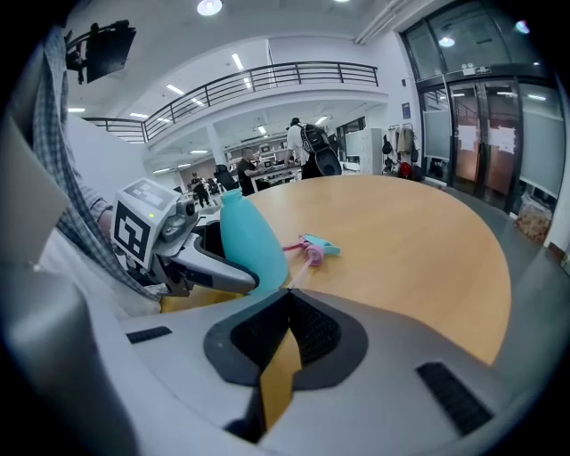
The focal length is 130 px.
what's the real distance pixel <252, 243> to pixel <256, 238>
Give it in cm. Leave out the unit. 0.7
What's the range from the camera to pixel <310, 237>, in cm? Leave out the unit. 23.0
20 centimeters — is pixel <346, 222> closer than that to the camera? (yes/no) No
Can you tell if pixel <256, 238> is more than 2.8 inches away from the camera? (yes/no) Yes
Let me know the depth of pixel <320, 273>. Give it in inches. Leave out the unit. 7.3
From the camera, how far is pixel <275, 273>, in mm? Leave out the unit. 155
